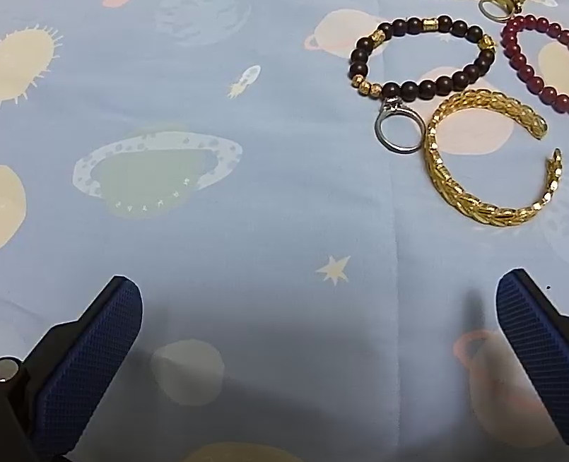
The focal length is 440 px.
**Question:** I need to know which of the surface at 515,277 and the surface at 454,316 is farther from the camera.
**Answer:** surface at 454,316

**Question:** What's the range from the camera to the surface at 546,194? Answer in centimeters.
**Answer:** 14.2

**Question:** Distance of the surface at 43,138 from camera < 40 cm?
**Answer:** Yes.

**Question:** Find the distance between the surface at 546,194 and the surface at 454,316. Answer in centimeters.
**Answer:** 6.0

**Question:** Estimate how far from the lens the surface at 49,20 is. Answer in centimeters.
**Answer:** 21.8

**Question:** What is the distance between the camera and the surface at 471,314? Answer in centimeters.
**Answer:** 13.0

